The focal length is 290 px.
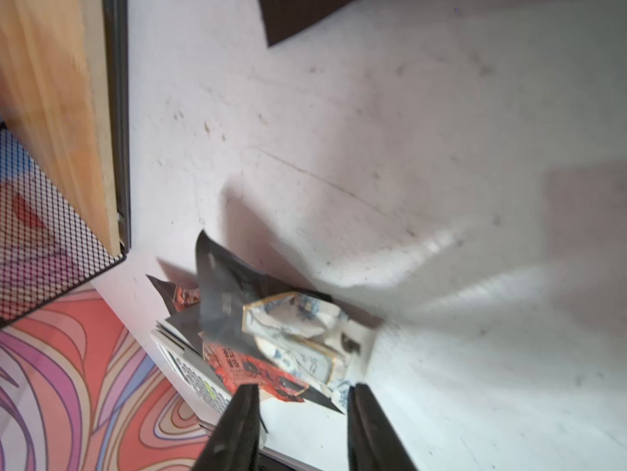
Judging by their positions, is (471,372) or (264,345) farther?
(264,345)

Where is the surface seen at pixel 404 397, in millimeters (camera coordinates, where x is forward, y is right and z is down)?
(122, 39, 64)

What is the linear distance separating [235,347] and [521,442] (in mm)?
116

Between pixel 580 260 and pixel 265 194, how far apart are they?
0.092m

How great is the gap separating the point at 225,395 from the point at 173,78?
243mm

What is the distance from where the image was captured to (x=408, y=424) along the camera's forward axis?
0.131m

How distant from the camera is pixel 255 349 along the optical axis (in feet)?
0.426

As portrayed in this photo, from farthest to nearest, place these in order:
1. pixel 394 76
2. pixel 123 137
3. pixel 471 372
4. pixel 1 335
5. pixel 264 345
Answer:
pixel 1 335
pixel 123 137
pixel 264 345
pixel 471 372
pixel 394 76

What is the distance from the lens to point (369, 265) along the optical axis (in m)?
0.098

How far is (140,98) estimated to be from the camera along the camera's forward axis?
130 mm

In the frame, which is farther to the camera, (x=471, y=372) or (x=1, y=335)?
(x=1, y=335)

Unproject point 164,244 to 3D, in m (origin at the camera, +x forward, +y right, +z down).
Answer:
(0.207, -0.108, 0.006)

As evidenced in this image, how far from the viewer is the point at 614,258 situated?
57mm

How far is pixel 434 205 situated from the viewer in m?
0.074

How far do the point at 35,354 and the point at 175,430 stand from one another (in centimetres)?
29.7

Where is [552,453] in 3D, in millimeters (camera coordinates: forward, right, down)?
(89, 74, 63)

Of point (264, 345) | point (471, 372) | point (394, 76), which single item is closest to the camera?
point (394, 76)

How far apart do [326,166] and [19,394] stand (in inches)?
28.73

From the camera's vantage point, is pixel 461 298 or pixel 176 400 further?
pixel 176 400

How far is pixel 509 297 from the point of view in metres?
0.074

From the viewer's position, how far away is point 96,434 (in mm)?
541

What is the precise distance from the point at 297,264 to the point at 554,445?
99 mm

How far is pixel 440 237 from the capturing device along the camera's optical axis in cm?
7.7
